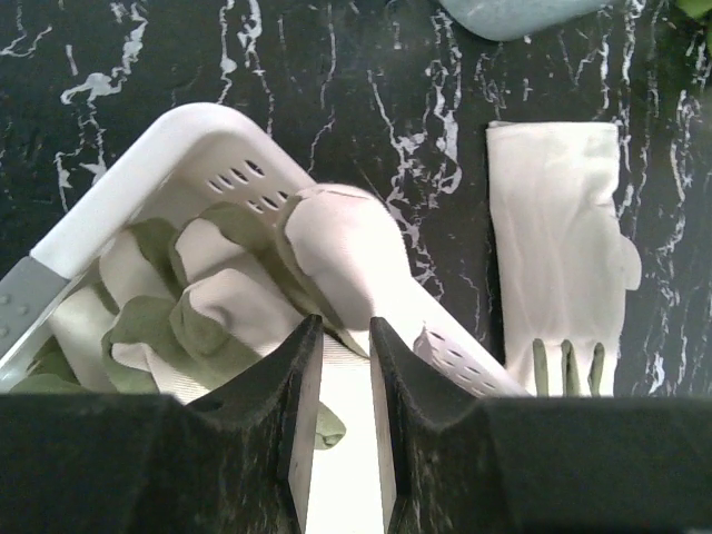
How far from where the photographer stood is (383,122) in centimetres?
25.0

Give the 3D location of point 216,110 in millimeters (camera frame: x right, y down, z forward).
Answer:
(-37, -45, 123)

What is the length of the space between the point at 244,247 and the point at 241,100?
8.9cm

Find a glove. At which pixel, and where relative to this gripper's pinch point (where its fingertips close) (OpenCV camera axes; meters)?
(340, 239), offset (-0.001, -0.028, -0.013)

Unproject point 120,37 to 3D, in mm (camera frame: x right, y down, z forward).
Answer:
(-95, -98, 180)

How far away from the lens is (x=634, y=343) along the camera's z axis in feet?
1.363

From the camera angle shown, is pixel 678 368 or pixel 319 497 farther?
pixel 678 368

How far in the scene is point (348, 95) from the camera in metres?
0.237

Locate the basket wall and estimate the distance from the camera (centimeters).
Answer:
(145, 166), 11.5 centimeters

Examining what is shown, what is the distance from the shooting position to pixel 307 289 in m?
0.152

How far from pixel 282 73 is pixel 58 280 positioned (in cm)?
15.5

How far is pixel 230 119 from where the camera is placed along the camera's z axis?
0.413 ft

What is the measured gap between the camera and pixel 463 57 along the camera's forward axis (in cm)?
27.7

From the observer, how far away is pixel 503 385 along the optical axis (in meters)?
0.198

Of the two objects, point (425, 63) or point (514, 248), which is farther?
point (514, 248)

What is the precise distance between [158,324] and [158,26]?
13.2 centimetres

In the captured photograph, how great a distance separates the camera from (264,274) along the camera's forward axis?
16.3 centimetres
